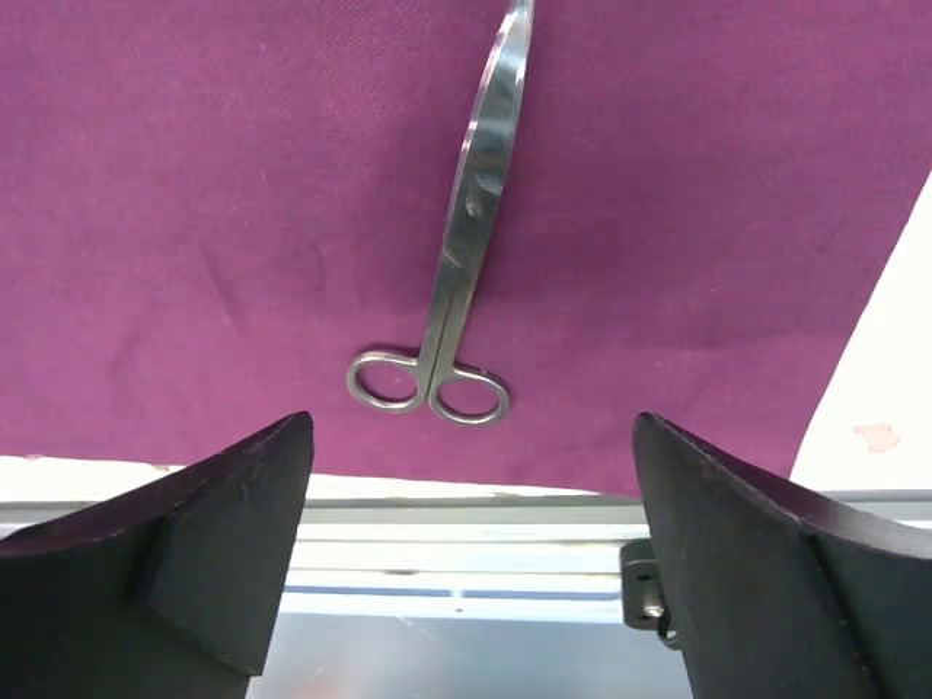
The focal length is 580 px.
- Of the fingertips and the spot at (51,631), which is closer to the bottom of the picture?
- the spot at (51,631)
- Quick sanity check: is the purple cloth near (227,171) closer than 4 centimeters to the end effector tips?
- no
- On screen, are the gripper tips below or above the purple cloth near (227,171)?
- below
